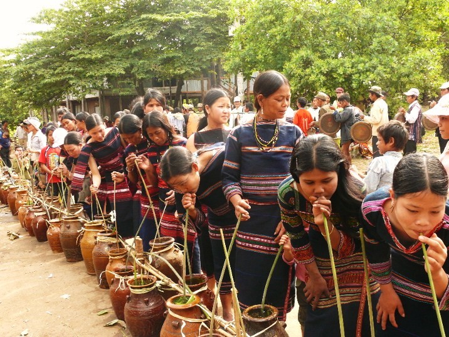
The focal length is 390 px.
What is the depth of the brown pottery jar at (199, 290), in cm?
238.1
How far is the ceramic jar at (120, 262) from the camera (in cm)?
335.7
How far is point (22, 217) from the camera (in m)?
6.33
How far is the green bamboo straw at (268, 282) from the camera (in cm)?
171.7
